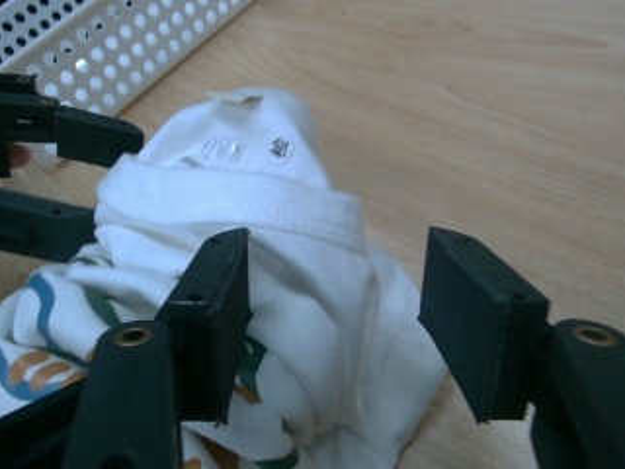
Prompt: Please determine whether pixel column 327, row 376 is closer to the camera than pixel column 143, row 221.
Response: yes

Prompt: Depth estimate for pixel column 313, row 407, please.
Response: 4.0 inches

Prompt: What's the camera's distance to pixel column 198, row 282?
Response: 2.8 inches

